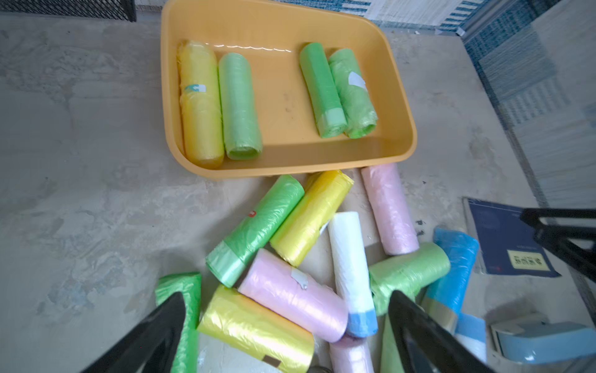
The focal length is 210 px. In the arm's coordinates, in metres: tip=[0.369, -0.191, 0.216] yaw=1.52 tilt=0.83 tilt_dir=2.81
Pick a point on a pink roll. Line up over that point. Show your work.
Pink roll: at (276, 285)
Going straight down, the gripper lands at: (249, 273)
Offset right in the image ≈ 0.030 m
Offset up in the image ≈ -0.012 m
Image right, in the arm's axes = (cos(yaw), sin(yaw)) = (cos(1.52), sin(1.52)) = (0.051, 0.999)
Image up, in the arm's axes = (-sin(yaw), cos(yaw)) = (-0.999, 0.051)
Move = offset right × image right + offset up × image up = 0.030 × (0.051, 0.999) + (-0.012) × (-0.999, 0.051) = (0.014, 0.029) m
New position = tip + move = (0.369, -0.191) + (0.014, 0.029) = (0.383, -0.162) m
Length of the move = √(0.014² + 0.029²) = 0.032 m
Lined up before moving (within 0.02 m)? 0.032 ≥ 0.02, so no
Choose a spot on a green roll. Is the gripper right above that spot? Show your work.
Green roll: at (243, 140)
Going straight down, the gripper lands at: (249, 273)
Offset right in the image ≈ -0.017 m
Offset up in the image ≈ 0.144 m
Image right, in the arm's axes = (cos(yaw), sin(yaw)) = (cos(1.52), sin(1.52)) = (0.051, 0.999)
Image up, in the arm's axes = (-sin(yaw), cos(yaw)) = (-0.999, 0.051)
Move = offset right × image right + offset up × image up = -0.017 × (0.051, 0.999) + 0.144 × (-0.999, 0.051) = (-0.145, -0.010) m
New position = tip + move = (0.369, -0.191) + (-0.145, -0.010) = (0.224, -0.201) m
Length of the move = √((-0.145)² + (-0.010)²) = 0.145 m
Lined up (within 0.02 m)? 0.145 ≥ 0.02, so no
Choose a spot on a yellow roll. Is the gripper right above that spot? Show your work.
Yellow roll: at (237, 320)
Going straight down, the gripper lands at: (249, 273)
Offset right in the image ≈ -0.009 m
Offset up in the image ≈ -0.043 m
Image right, in the arm's axes = (cos(yaw), sin(yaw)) = (cos(1.52), sin(1.52)) = (0.051, 0.999)
Image up, in the arm's axes = (-sin(yaw), cos(yaw)) = (-0.999, 0.051)
Move = offset right × image right + offset up × image up = -0.009 × (0.051, 0.999) + (-0.043) × (-0.999, 0.051) = (0.042, -0.011) m
New position = tip + move = (0.369, -0.191) + (0.042, -0.011) = (0.411, -0.202) m
Length of the move = √(0.042² + (-0.011)²) = 0.043 m
Lined up (within 0.02 m)? 0.043 ≥ 0.02, so no
